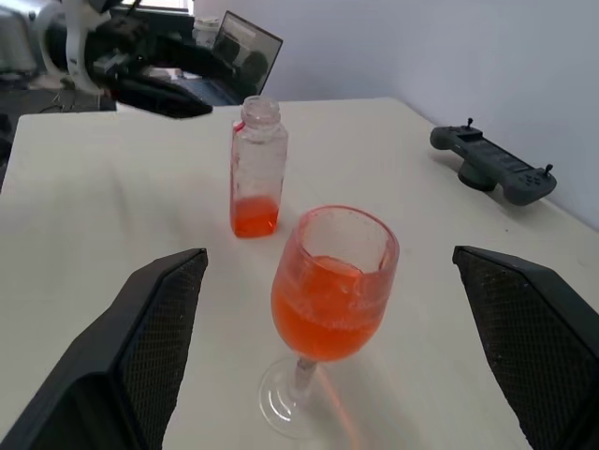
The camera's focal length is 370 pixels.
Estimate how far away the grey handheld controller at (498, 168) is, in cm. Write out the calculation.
True span: about 21.3 cm
Endpoints: (432, 131), (545, 195)
Apparent span = sqrt((545 - 432)^2 + (195 - 131)^2) = 130 px
Depth = focal length * true span / apparent span = 370 * 21.3 / 130 = 60.6 cm
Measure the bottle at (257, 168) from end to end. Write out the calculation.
True span: about 16.0 cm
Endpoints: (253, 236), (262, 97)
Apparent span = sqrt((262 - 253)^2 + (236 - 97)^2) = 139 px
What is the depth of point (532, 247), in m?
0.512
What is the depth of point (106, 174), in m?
0.508
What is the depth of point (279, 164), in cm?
40.4
